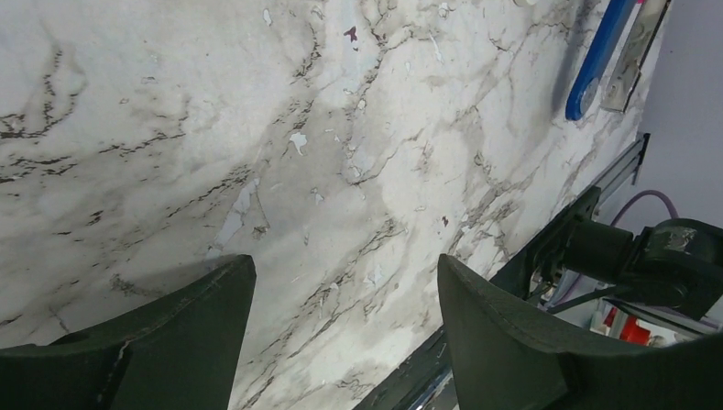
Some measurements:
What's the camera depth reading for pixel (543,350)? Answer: roughly 2.4 inches
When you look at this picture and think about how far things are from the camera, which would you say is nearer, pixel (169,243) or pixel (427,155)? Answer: pixel (169,243)
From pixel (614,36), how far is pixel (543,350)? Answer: roughly 12.5 inches
